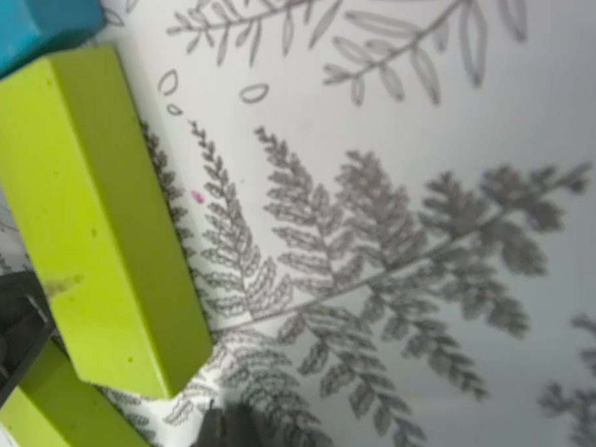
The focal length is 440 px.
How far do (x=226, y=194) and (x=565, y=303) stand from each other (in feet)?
0.157

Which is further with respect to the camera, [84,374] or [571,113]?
[84,374]

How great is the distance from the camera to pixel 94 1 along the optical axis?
68 mm

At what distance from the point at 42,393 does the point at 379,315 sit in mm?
93

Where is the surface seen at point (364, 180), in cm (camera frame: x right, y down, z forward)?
(0.9, -0.6, 6.4)

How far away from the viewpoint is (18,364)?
103 mm

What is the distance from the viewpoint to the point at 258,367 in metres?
0.089

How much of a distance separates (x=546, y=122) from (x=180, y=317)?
0.062 m

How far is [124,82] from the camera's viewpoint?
0.238ft

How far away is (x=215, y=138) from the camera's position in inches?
2.82

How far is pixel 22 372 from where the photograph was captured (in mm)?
105

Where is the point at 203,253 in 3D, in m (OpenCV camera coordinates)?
(-0.018, 0.005, 0.084)

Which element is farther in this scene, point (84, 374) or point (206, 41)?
point (84, 374)

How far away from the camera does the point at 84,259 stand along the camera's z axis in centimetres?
7.5

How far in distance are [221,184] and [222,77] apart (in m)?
0.017

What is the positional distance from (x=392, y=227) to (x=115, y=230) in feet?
0.141

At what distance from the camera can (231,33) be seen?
0.207 ft

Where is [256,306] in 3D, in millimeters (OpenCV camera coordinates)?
(-8, 14, 83)

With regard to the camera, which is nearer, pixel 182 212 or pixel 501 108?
pixel 501 108

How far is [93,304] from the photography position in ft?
0.258
